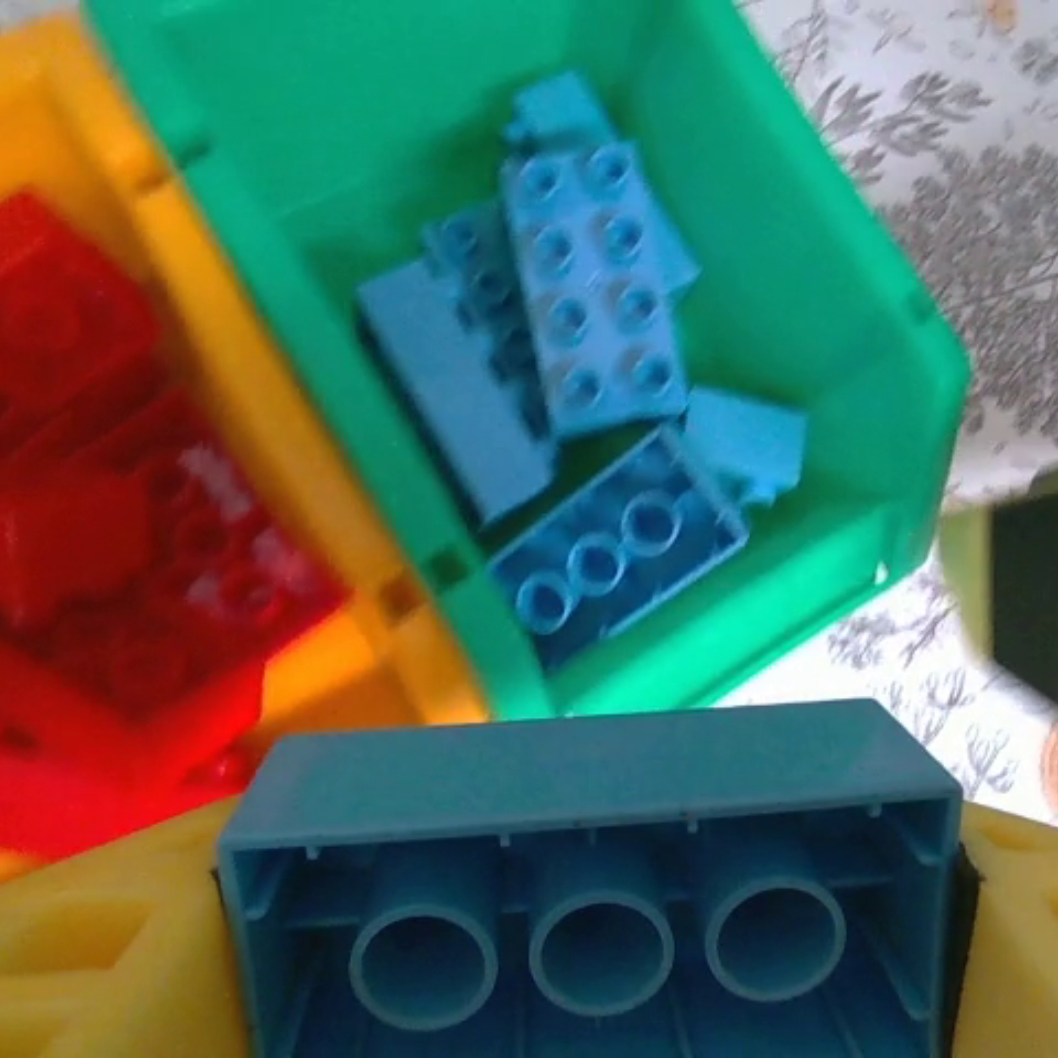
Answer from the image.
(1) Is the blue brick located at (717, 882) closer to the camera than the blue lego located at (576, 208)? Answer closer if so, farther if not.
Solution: Closer
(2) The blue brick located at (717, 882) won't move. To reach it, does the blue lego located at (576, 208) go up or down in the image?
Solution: Down
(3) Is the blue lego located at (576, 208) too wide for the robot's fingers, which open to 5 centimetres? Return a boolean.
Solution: False
